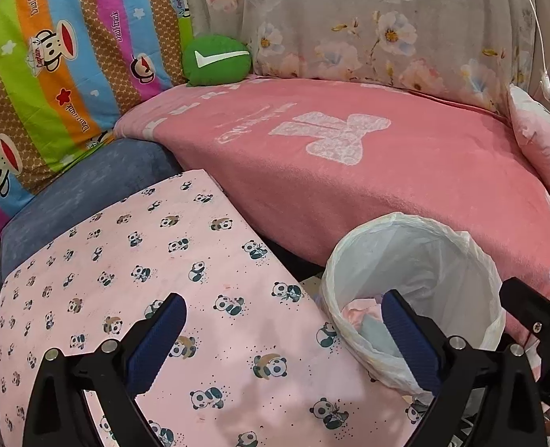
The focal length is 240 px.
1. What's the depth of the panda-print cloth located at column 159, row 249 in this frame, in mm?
Approximately 349mm.
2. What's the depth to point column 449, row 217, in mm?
Approximately 293mm.
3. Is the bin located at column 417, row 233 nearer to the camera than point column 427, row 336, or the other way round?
Point column 427, row 336.
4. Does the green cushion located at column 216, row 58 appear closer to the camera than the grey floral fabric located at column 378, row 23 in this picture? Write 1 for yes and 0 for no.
0
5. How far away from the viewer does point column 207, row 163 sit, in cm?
Approximately 56.8cm.
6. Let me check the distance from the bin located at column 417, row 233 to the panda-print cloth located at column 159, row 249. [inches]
Approximately 15.6in.
